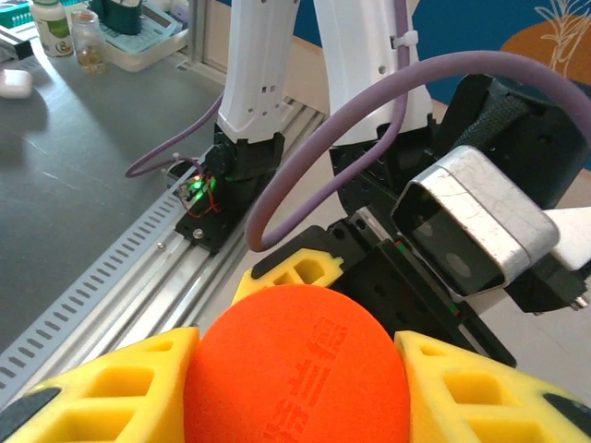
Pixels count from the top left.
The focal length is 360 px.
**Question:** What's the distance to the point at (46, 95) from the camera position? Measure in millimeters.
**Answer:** 596 mm

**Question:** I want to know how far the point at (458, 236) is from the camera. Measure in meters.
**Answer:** 0.108 m

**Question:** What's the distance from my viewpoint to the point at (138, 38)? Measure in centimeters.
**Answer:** 69.5 cm

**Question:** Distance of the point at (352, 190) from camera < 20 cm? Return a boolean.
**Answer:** false

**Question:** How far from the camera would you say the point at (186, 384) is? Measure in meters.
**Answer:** 0.077 m

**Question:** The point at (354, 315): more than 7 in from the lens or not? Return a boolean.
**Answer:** false

